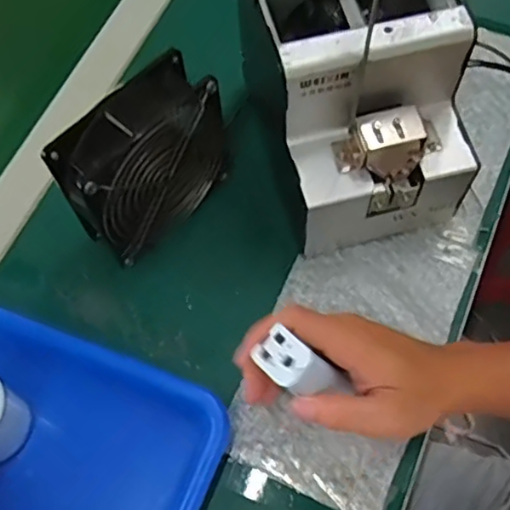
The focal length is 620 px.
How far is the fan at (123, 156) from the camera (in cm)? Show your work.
Edges: (69, 205), (218, 83)
Actual span ~ 13.9 cm
Apparent span = sqrt((218 - 69)**2 + (205 - 83)**2) = 193 px
Distance from the camera = focal length * actual span / apparent span = 620 * 13.9 / 193 = 44.7 cm
